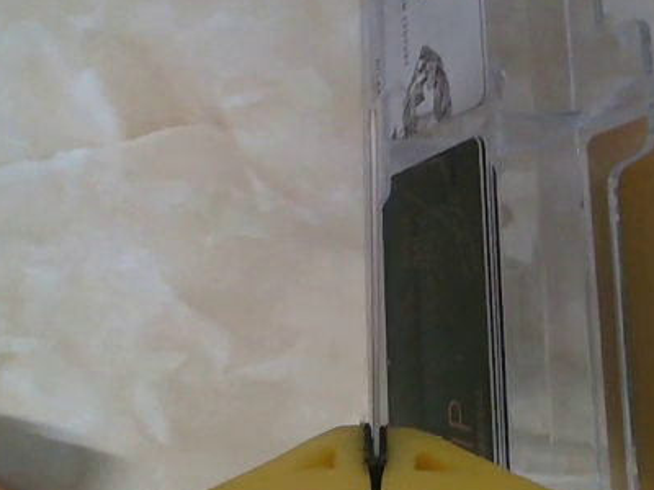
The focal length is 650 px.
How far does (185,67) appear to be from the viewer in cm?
20.2

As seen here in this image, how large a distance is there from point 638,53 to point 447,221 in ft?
0.319

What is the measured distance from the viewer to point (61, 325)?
0.645ft

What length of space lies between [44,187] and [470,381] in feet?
0.462

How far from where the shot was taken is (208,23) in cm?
20.2

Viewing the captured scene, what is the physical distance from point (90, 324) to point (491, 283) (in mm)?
122

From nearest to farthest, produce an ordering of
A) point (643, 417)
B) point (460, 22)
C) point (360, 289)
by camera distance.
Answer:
point (643, 417), point (460, 22), point (360, 289)

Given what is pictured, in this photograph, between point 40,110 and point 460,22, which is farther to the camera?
point 40,110

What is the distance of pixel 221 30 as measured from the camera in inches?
7.95

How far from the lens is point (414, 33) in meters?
0.171

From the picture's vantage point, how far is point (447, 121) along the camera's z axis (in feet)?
0.503

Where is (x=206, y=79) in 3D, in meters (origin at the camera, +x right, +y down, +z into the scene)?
(-0.037, -0.052, 0.201)

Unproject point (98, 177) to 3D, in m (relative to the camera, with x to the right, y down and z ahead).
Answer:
(-0.069, -0.021, 0.200)

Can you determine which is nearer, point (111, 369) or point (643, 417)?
point (643, 417)

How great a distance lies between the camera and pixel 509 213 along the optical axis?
188 mm

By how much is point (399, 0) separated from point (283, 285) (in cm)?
8.9

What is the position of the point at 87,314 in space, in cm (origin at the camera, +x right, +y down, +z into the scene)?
(-7.0, 2.0, 19.6)

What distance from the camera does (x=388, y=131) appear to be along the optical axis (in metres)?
0.187

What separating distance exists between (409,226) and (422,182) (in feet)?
0.043

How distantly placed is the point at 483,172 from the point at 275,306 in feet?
0.266

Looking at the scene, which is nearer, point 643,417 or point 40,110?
point 643,417

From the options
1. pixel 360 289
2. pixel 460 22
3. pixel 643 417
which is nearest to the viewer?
pixel 643 417

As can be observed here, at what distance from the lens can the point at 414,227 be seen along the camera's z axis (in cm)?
16.6
